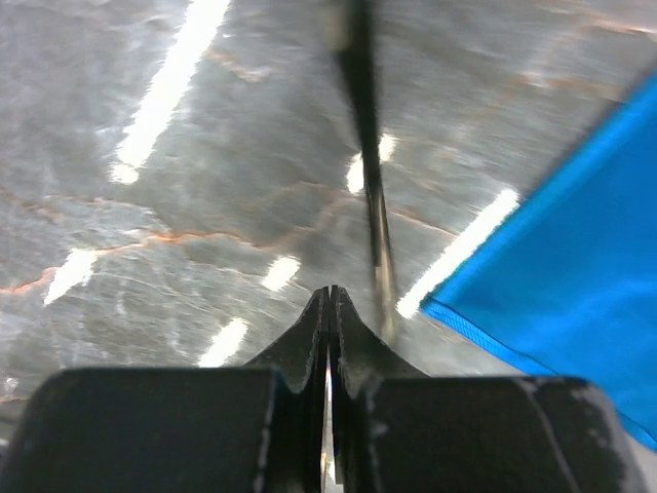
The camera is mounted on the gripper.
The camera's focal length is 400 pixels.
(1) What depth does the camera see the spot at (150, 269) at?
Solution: approximately 0.154 m
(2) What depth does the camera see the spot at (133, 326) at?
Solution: approximately 0.167 m
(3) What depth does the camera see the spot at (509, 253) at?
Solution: approximately 0.168 m
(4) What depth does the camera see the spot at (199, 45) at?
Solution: approximately 0.118 m
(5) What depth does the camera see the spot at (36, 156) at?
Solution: approximately 0.128 m
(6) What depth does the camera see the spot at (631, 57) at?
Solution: approximately 0.133 m
